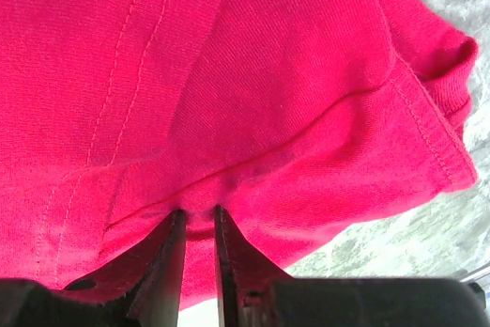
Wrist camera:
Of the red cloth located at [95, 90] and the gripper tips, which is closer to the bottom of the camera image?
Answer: the gripper tips
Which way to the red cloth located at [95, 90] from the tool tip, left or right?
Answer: left
